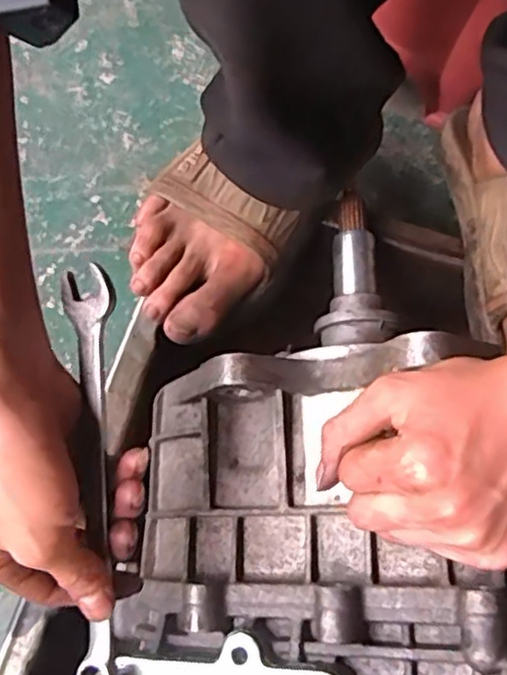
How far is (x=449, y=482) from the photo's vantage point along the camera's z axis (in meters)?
0.272

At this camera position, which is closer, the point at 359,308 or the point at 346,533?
the point at 346,533

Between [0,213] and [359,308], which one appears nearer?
[0,213]

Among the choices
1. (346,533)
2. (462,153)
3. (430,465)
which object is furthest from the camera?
(462,153)

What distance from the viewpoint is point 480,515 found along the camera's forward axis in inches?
10.85

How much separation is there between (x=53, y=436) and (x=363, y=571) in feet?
0.535

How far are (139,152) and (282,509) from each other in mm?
372

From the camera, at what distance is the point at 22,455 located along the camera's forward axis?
0.260m

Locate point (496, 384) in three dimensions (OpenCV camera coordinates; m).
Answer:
(0.102, 0.020, 0.295)

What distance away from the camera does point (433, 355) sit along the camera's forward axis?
0.322 metres

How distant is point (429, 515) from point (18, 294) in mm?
189

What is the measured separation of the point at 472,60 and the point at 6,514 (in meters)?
0.492

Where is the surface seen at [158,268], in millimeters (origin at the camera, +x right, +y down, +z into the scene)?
(-59, -42, 425)

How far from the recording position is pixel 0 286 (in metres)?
0.272

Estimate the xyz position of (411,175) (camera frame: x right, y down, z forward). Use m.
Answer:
(0.134, -0.136, 0.596)

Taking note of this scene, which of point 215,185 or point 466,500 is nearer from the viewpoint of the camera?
point 466,500

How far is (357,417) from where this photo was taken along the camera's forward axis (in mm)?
309

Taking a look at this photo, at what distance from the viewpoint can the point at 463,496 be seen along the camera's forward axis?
0.892ft

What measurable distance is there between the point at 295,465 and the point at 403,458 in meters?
0.092

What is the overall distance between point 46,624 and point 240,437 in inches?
6.03

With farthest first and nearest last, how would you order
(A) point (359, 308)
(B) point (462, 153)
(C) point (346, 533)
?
(B) point (462, 153) > (A) point (359, 308) > (C) point (346, 533)

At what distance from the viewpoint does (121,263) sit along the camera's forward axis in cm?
56.6

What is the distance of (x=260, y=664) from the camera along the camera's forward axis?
318 millimetres
